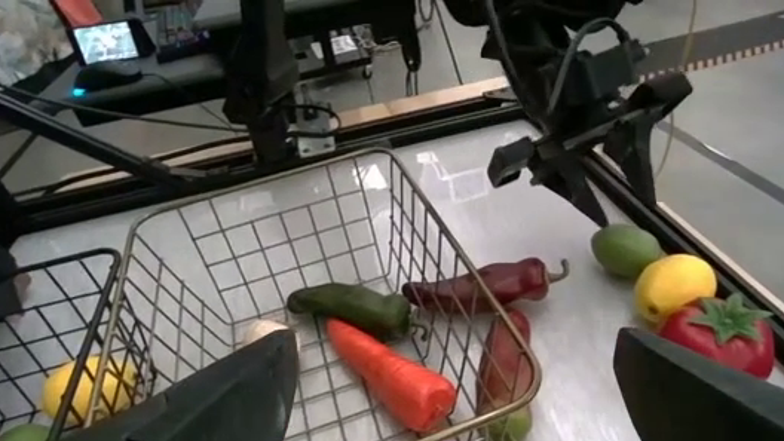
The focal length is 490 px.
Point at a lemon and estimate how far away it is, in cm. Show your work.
Pixel: (679, 279)
Edges: (635, 302), (710, 266)
Apparent span = √((710 - 635)² + (302 - 266)²) = 83 px
Real span ≈ 6.3 cm
Distance from the camera = focal length × real span / apparent span = 490 × 6.3 / 83 = 37.2 cm
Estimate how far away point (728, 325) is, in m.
0.30
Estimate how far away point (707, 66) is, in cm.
276.8
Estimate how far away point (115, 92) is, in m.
0.88
